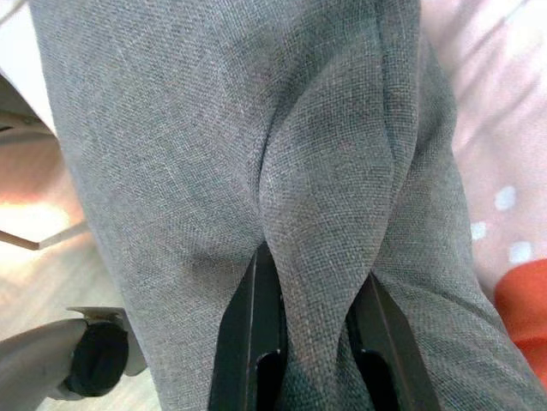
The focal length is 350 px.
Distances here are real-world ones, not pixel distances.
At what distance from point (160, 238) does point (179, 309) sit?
0.96 inches

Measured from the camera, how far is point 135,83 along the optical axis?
10.2 centimetres

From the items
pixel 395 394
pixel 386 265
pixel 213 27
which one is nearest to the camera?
pixel 395 394

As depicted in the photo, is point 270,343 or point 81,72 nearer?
point 270,343

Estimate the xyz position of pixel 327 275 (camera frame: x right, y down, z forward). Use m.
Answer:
(0.011, 0.014, 0.071)

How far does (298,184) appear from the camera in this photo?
0.251 feet

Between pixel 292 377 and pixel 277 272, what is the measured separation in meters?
0.02

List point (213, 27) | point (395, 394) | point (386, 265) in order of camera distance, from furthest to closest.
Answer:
point (386, 265), point (213, 27), point (395, 394)

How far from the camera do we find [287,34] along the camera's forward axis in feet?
0.28

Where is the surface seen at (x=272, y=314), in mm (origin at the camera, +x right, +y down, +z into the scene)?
(0, 22, 70)

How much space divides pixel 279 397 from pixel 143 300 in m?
0.08

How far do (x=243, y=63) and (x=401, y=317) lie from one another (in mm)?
70

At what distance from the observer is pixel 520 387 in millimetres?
99

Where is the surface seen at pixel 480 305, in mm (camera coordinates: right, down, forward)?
(72, 35, 120)

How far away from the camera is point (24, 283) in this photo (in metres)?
0.90

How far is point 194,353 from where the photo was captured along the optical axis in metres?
0.11

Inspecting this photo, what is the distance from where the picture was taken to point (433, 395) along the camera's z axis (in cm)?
6.2

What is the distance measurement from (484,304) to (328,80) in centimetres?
9.8

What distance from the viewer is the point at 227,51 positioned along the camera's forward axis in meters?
0.09

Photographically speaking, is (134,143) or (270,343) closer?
(270,343)

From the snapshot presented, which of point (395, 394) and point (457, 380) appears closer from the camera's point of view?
point (395, 394)

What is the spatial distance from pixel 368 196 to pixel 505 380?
0.235ft

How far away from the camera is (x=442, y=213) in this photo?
12.7cm
